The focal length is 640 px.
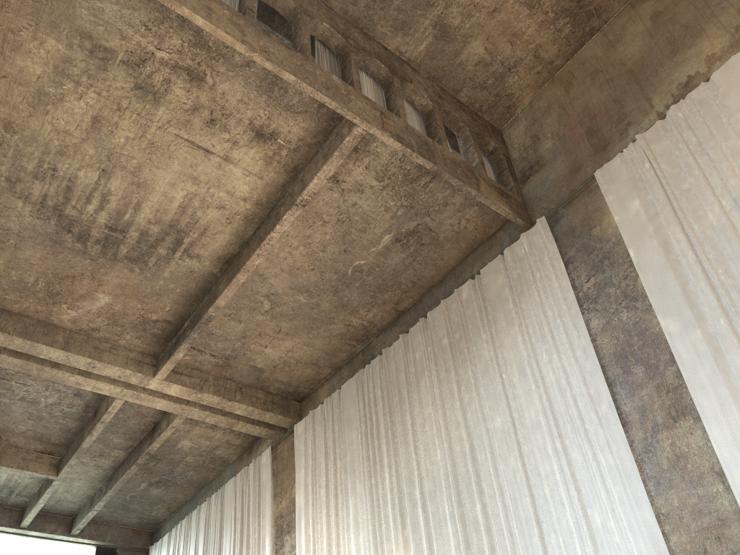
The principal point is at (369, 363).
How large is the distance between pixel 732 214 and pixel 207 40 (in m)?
6.98

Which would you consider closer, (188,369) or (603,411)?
(603,411)

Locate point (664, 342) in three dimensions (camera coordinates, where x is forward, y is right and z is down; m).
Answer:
(8.06, 3.74, -0.26)

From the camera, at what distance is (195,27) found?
815 cm

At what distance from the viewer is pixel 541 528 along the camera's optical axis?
8.53 meters

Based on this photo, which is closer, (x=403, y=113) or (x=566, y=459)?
(x=566, y=459)

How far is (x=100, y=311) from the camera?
484 inches

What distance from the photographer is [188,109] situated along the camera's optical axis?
9.05 meters

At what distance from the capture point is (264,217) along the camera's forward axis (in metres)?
10.8

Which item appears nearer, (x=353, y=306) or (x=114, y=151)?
(x=114, y=151)

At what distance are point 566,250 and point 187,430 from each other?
10.5 meters

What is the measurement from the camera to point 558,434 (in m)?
8.72

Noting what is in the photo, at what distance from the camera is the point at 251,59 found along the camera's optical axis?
8.54 meters

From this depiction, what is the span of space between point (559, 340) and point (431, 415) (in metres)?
2.79

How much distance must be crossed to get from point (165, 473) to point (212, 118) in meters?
11.5

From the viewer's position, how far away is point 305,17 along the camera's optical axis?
9356 millimetres

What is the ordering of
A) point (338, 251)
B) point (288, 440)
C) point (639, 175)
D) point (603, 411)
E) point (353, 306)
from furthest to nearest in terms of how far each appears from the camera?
point (288, 440) → point (353, 306) → point (338, 251) → point (639, 175) → point (603, 411)

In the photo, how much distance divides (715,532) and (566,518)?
1.84 m

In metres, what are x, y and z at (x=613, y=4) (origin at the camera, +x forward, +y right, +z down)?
(10.53, 4.03, -5.95)

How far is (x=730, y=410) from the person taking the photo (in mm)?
6947

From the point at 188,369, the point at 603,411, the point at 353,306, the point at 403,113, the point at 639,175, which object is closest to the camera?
the point at 603,411

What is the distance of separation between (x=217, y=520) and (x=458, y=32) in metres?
12.8

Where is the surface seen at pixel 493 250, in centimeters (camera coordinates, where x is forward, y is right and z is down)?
(1137, 221, -202)
